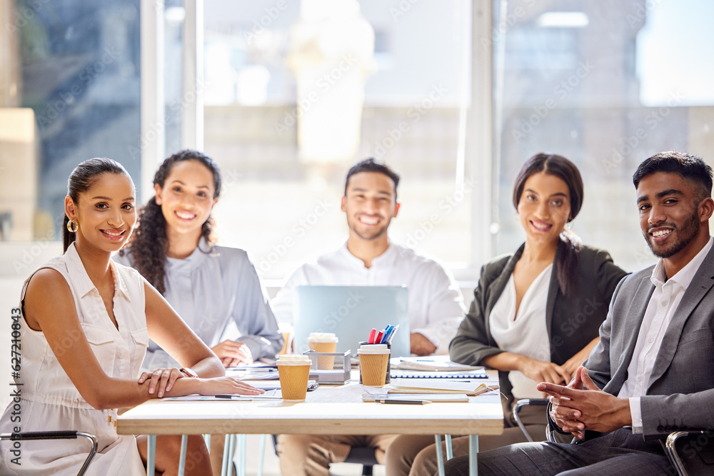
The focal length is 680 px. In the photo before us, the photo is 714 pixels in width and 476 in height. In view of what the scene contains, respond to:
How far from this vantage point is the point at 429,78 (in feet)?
15.7

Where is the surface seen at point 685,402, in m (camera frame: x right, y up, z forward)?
(0.82, -0.41, 1.70)

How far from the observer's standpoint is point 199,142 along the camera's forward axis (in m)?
4.21

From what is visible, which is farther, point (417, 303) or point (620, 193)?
point (620, 193)

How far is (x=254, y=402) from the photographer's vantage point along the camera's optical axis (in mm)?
1675

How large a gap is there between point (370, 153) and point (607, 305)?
282 centimetres

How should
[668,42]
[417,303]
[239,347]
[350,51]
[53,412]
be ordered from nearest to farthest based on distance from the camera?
[53,412], [239,347], [417,303], [668,42], [350,51]

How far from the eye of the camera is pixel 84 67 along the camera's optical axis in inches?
160

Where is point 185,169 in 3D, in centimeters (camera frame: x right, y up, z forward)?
(-75, 30, 297)

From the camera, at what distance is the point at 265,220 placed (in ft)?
20.9

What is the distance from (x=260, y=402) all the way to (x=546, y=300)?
1376 mm

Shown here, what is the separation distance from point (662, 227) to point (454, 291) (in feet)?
4.37

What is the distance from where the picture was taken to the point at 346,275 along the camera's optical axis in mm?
3320

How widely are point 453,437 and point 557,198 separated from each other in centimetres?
106

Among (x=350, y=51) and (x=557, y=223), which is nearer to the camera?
(x=557, y=223)

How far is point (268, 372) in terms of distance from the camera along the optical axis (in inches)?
85.9

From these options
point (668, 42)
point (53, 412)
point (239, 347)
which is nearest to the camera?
point (53, 412)

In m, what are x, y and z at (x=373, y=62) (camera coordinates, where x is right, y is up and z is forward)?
(0.19, 1.97, 7.62)

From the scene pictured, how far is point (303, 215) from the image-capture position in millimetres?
5555

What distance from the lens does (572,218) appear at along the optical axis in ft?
9.20

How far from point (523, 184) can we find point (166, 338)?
1577 mm

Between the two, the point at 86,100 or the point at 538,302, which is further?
the point at 86,100

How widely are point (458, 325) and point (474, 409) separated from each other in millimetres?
1429
